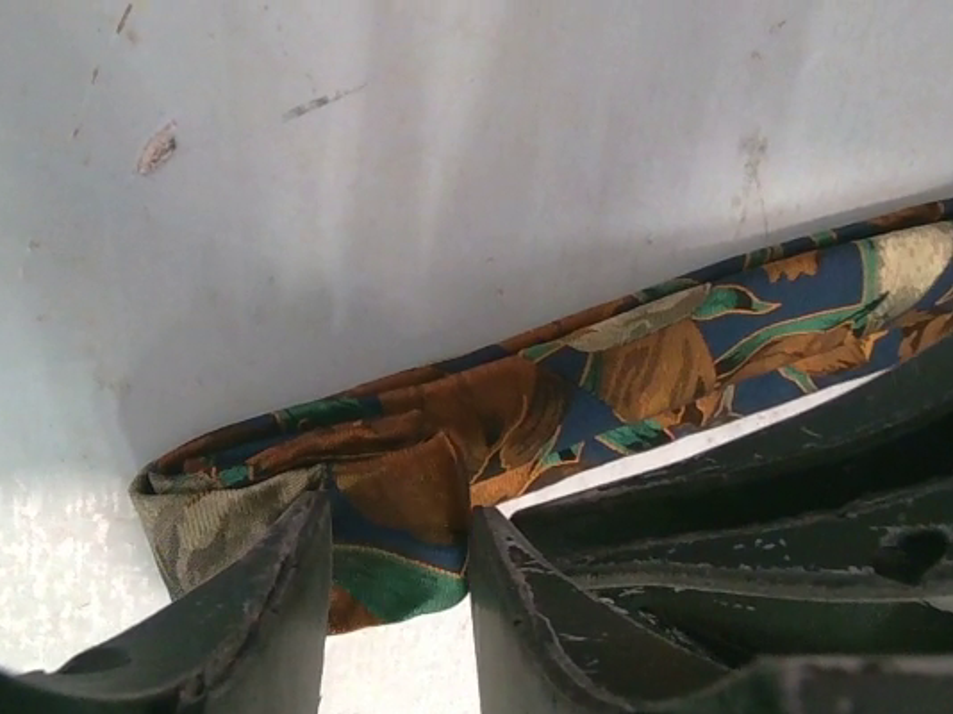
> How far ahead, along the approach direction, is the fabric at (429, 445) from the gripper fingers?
1.4 cm
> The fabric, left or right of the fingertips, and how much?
0.7 cm right
